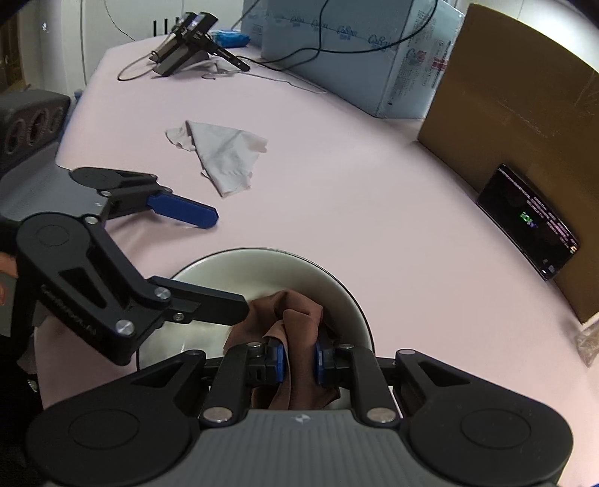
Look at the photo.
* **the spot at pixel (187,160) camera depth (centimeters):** 29.3
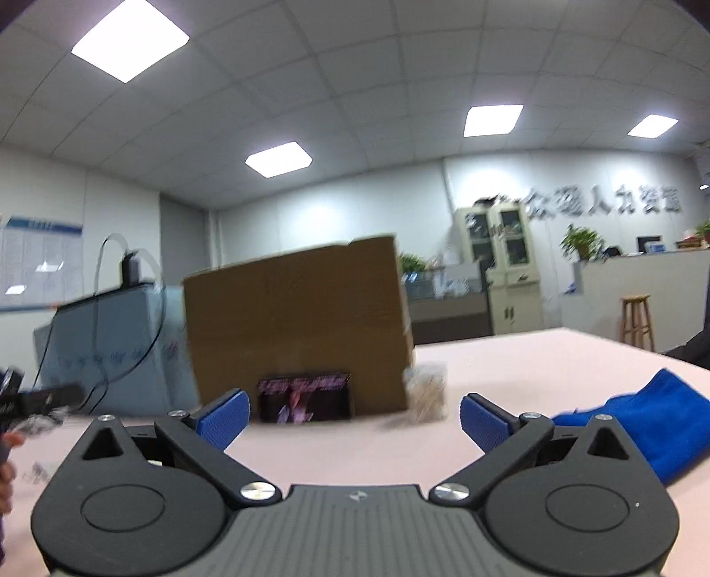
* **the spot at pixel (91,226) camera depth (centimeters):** 243.0
